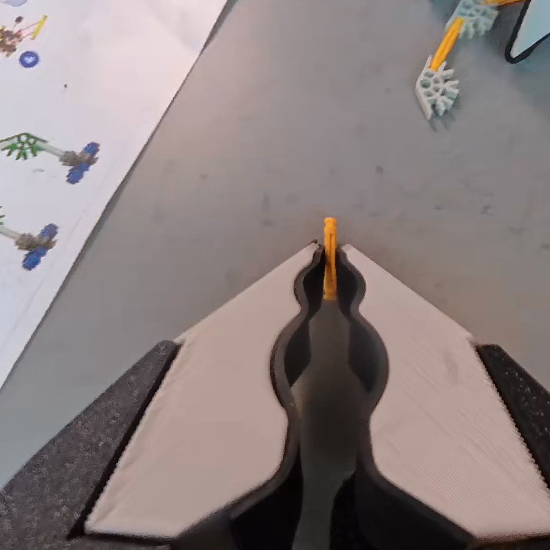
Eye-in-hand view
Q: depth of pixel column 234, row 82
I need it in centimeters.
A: 18.1
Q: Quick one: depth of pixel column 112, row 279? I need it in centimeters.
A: 16.3
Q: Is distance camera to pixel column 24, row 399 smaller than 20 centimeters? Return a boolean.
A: true
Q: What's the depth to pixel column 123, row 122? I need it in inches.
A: 7.1
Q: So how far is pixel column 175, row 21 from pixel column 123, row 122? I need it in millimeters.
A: 44
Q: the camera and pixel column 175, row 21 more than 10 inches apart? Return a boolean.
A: false
